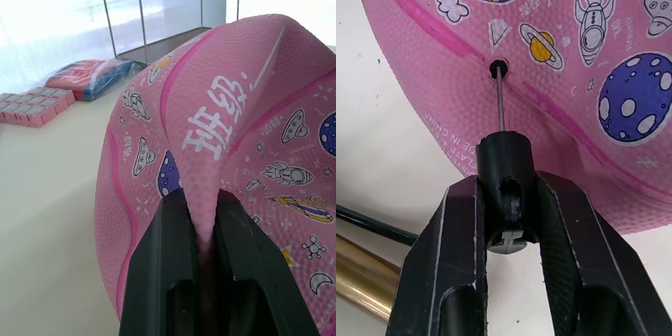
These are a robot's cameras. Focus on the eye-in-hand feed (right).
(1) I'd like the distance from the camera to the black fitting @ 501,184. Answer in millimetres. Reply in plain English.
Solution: It's 92 mm away.
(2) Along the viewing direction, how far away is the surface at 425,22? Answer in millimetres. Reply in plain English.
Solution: The surface at 425,22 sits about 116 mm away.
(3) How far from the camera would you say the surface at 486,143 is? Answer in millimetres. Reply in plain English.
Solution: The depth is 102 mm.
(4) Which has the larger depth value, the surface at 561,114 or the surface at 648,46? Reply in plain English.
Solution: The surface at 561,114 lies farther out.
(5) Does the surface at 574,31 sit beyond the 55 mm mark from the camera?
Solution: Yes
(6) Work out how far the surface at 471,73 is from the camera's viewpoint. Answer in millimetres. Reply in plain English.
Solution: I'd estimate 119 mm.
